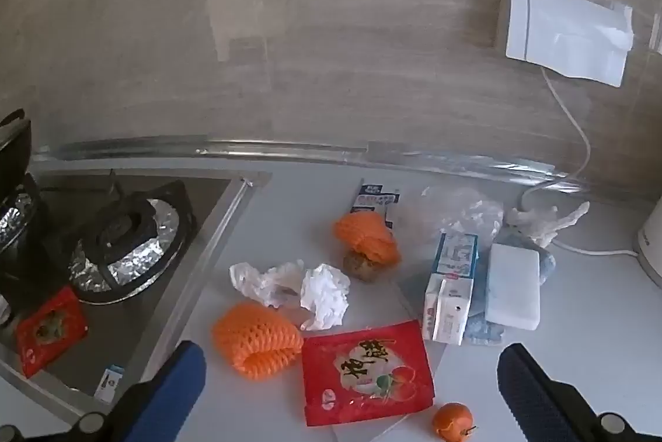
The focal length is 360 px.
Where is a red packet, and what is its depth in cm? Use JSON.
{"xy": [361, 375], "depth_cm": 31.3}
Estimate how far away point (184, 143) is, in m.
0.608
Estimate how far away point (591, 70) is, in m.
0.359
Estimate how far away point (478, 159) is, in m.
0.551
